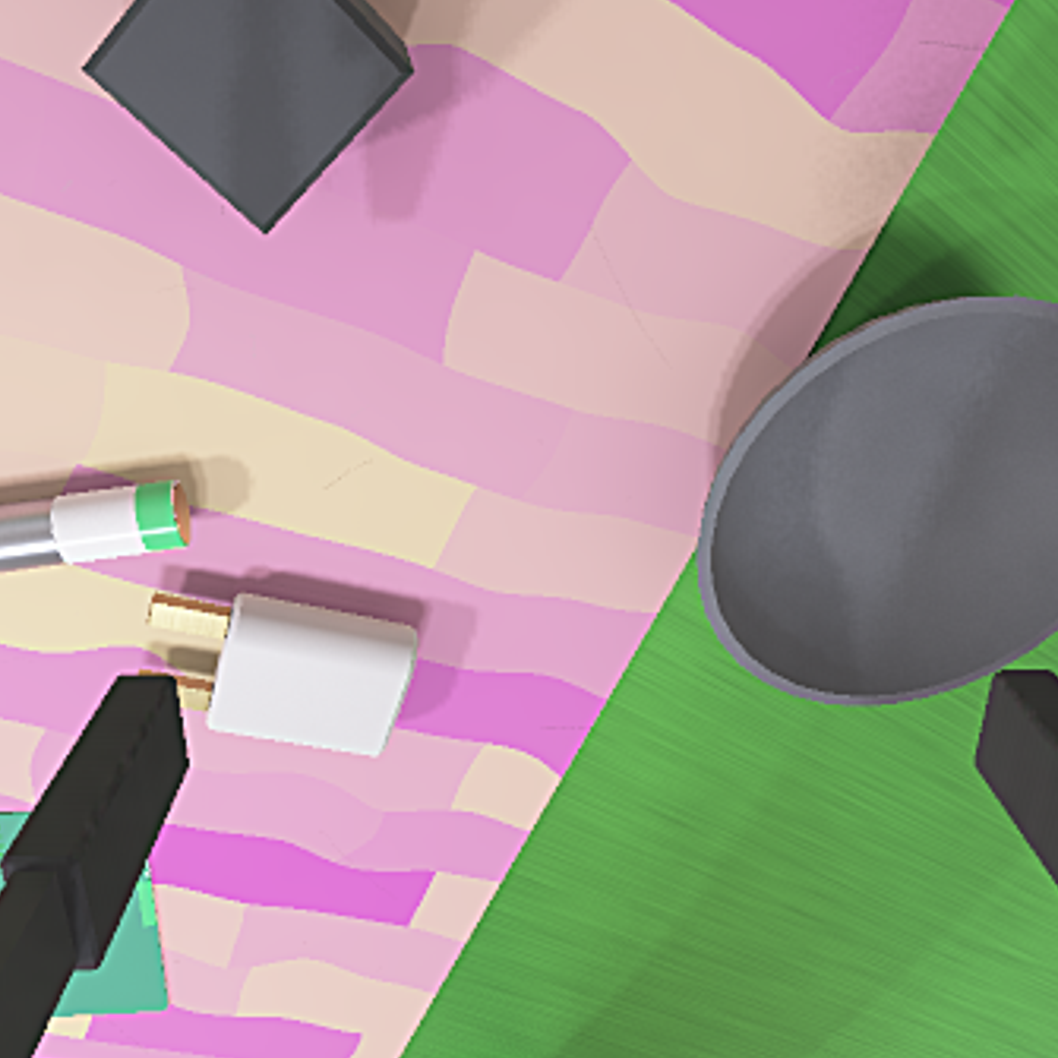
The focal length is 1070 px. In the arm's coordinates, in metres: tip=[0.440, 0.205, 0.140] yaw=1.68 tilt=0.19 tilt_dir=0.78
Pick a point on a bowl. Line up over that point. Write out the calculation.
Bowl: pixel (926, 500)
Spot straight below the gripper: (487, 384)
Offset right in the image ≈ 0.103 m
Offset up in the image ≈ -0.033 m
Image right, in the arm's axes = (cos(yaw), sin(yaw)) = (cos(1.68), sin(1.68)) = (-0.109, 0.994)
Image up, in the arm's axes = (-sin(yaw), cos(yaw)) = (-0.994, -0.109)
Move = offset right · image right + offset up · image up = 0.103 · (-0.109, 0.994) + (-0.033) · (-0.994, -0.109) = (0.022, 0.106) m
Goal = tip + move = (0.440, 0.205) + (0.022, 0.106) = (0.462, 0.311) m
Distance to move = √(0.022² + 0.106²) = 0.108 m
Lined up to begin with (within 0.02 m)? 0.108 ≥ 0.02, so no
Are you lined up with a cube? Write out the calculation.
Cube: pixel (254, 77)
Spot straight below the gripper: (487, 384)
Offset right in the image ≈ -0.037 m
Offset up in the image ≈ 0.066 m
Image right, in the arm's axes = (cos(yaw), sin(yaw)) = (cos(1.68), sin(1.68)) = (-0.109, 0.994)
Image up, in the arm's axes = (-sin(yaw), cos(yaw)) = (-0.994, -0.109)
Move = offset right · image right + offset up · image up = -0.037 · (-0.109, 0.994) + 0.066 · (-0.994, -0.109) = (-0.062, -0.044) m
Goal = tip + move = (0.440, 0.205) + (-0.062, -0.044) = (0.378, 0.161) m
Distance to move = √((-0.062)² + (-0.044)²) = 0.076 m
Lined up (within 0.02 m)? 0.076 ≥ 0.02, so no
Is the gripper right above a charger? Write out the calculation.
Charger: pixel (295, 671)
Spot straight below the gripper: (487, 384)
Offset right in the image ≈ -0.046 m
Offset up in the image ≈ -0.059 m
Image right, in the arm's axes = (cos(yaw), sin(yaw)) = (cos(1.68), sin(1.68)) = (-0.109, 0.994)
Image up, in the arm's axes = (-sin(yaw), cos(yaw)) = (-0.994, -0.109)
Move = offset right · image right + offset up · image up = -0.046 · (-0.109, 0.994) + (-0.059) · (-0.994, -0.109) = (0.064, -0.039) m
Goal = tip + move = (0.440, 0.205) + (0.064, -0.039) = (0.504, 0.166) m
Distance to move = √(0.064² + (-0.039)²) = 0.075 m
Lined up (within 0.02 m)? 0.075 ≥ 0.02, so no
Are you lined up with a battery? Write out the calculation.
Battery: pixel (61, 529)
Spot straight below the gripper: (487, 384)
Offset right in the image ≈ -0.089 m
Offset up in the image ≈ -0.020 m
Image right, in the arm's axes = (cos(yaw), sin(yaw)) = (cos(1.68), sin(1.68)) = (-0.109, 0.994)
Image up, in the arm's axes = (-sin(yaw), cos(yaw)) = (-0.994, -0.109)
Move = offset right · image right + offset up · image up = -0.089 · (-0.109, 0.994) + (-0.020) · (-0.994, -0.109) = (0.030, -0.086) m
Goal = tip + move = (0.440, 0.205) + (0.030, -0.086) = (0.470, 0.119) m
Distance to move = √(0.030² + (-0.086)²) = 0.091 m
Lined up (within 0.02 m)? 0.091 ≥ 0.02, so no
